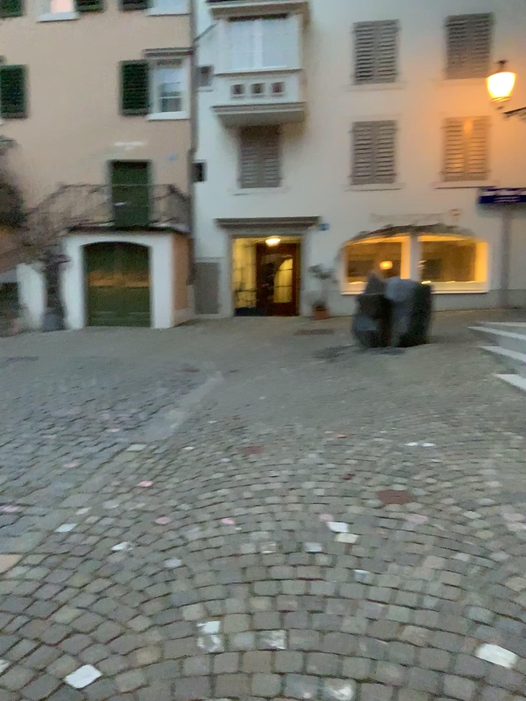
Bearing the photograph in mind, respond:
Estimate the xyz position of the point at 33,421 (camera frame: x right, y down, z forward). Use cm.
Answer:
(-194, 67, 492)

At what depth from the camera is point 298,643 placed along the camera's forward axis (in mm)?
1980

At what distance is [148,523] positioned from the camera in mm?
2930

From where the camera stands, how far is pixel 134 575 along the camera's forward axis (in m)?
2.43

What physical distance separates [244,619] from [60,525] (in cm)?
126

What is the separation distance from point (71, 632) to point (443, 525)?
67.9 inches

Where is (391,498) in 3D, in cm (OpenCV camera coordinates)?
(70, 84, 315)

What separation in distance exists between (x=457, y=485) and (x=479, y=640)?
140 centimetres

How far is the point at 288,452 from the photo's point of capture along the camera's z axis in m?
4.03

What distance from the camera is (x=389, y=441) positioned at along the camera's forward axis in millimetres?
4172

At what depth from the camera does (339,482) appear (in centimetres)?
342

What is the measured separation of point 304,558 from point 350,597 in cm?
34

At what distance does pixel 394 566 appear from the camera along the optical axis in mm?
2441

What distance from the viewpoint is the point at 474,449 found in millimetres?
3896

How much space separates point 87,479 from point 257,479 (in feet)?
3.46

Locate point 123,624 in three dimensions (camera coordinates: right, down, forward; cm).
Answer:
(-50, 102, 210)

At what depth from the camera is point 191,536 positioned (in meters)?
2.76
